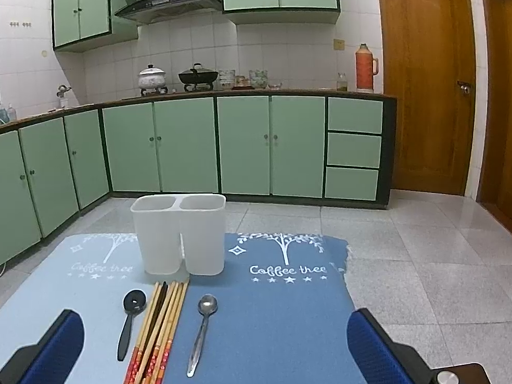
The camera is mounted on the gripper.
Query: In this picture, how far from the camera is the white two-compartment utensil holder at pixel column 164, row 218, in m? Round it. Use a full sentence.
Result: The z-distance from the camera to the white two-compartment utensil holder at pixel column 164, row 218 is 0.49 meters.
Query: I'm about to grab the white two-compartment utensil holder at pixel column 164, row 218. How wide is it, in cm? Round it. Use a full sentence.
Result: The span of the white two-compartment utensil holder at pixel column 164, row 218 from edge to edge is 14 centimeters.
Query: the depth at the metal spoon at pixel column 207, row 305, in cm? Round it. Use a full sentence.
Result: From where the picture was taken, the metal spoon at pixel column 207, row 305 is about 45 centimeters away.
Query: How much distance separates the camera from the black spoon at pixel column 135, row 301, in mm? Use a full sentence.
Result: Seen from the camera, the black spoon at pixel column 135, row 301 lies at a depth of 465 millimeters.
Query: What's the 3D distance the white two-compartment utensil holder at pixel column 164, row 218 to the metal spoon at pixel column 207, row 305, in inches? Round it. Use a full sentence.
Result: The white two-compartment utensil holder at pixel column 164, row 218 and the metal spoon at pixel column 207, row 305 are 6 inches apart.
